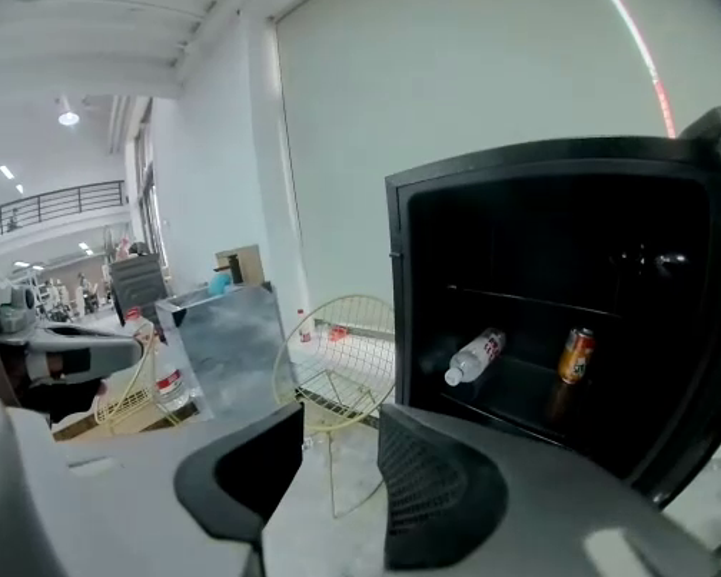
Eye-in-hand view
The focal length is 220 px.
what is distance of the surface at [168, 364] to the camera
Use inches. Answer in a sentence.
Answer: It's roughly 40.4 inches from the lens.
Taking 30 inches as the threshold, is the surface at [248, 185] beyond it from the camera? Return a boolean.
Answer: true
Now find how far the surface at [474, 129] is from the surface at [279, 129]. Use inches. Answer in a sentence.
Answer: It's about 40.8 inches.
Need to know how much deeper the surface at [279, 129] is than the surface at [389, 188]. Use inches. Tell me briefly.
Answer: 30.5 inches more distance.
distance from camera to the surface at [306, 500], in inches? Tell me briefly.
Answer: Roughly 25.7 inches.
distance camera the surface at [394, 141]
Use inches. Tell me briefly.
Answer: 32.8 inches from the camera.
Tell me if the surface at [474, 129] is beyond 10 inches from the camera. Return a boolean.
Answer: true
